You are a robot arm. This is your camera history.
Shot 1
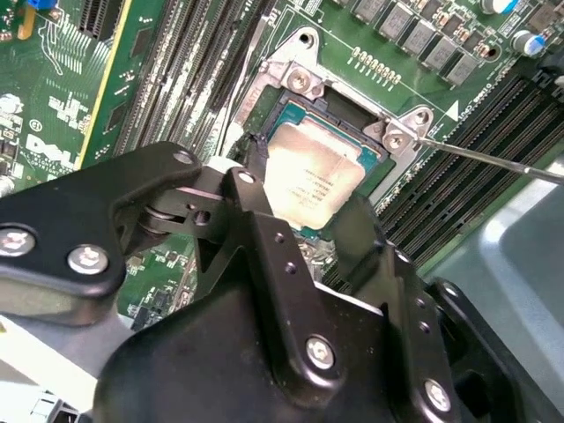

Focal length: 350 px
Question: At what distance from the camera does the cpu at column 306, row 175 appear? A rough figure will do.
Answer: ~6 inches.

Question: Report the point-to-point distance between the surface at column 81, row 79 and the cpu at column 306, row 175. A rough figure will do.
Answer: ~4 inches.

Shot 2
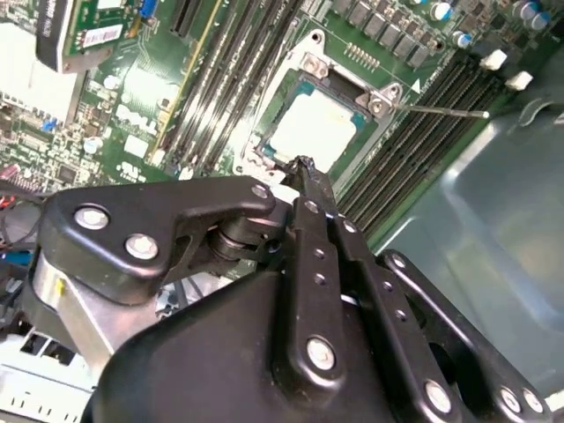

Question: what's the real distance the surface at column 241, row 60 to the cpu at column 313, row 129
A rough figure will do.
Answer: ~2 inches.

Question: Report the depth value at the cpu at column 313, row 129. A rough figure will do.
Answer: ~8 inches.

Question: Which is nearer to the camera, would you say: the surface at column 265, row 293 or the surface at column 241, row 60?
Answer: The surface at column 265, row 293.

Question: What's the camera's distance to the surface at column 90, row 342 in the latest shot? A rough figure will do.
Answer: ~3 inches.

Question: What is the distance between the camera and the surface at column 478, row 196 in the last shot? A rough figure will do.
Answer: ~8 inches.

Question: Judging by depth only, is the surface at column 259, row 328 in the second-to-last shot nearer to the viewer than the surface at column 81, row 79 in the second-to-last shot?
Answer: Yep.

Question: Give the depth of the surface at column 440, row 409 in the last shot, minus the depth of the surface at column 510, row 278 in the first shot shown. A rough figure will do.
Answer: -3 inches.

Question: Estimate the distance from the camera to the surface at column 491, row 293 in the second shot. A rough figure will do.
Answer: ~7 inches.

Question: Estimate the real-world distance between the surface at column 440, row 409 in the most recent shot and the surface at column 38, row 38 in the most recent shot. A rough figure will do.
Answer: ~7 inches.

